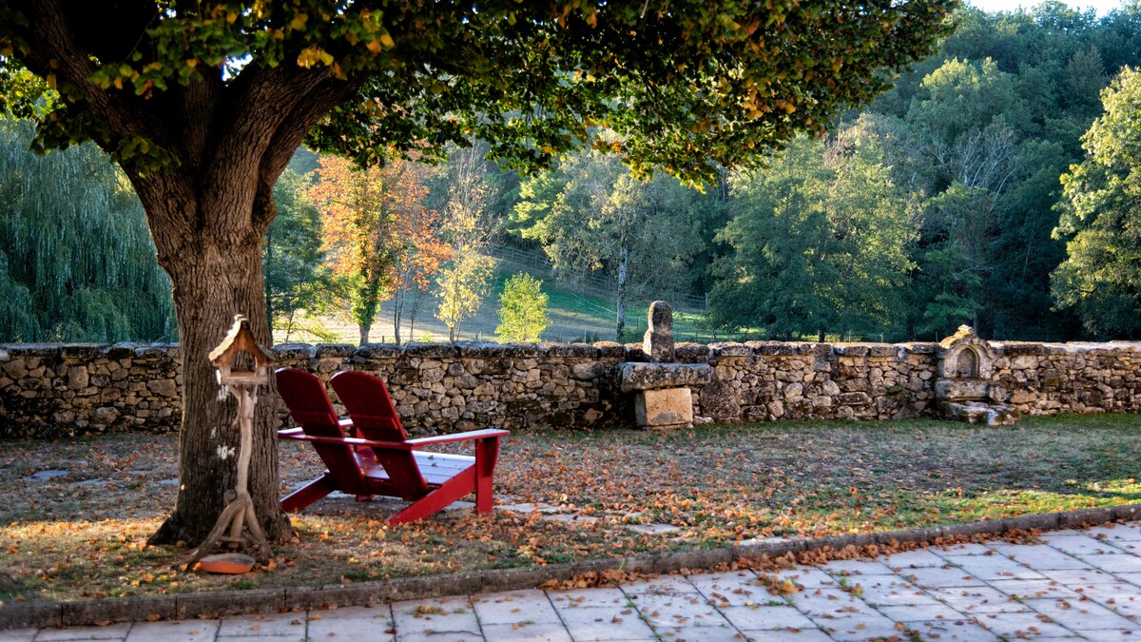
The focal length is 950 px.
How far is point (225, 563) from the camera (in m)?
4.965
